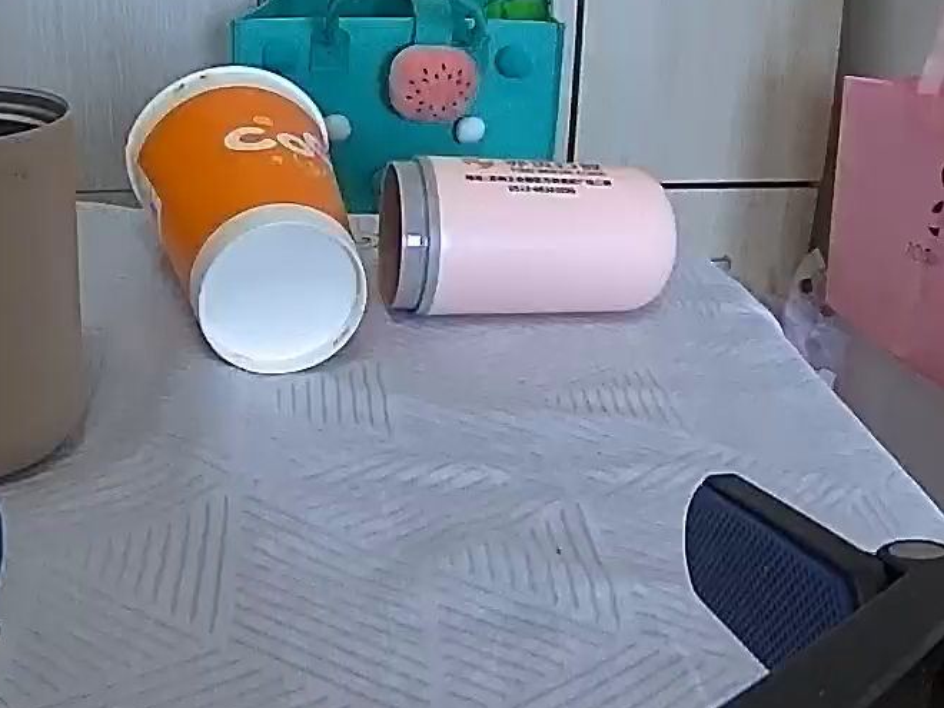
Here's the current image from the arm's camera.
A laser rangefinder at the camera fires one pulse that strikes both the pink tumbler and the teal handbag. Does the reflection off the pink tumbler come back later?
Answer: No.
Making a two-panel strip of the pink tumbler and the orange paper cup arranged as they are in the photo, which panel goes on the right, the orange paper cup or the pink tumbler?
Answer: The pink tumbler.
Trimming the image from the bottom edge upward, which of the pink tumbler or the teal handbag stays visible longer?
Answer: The teal handbag.
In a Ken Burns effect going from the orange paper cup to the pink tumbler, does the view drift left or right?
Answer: Right.
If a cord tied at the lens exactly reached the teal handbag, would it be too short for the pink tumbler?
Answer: No.
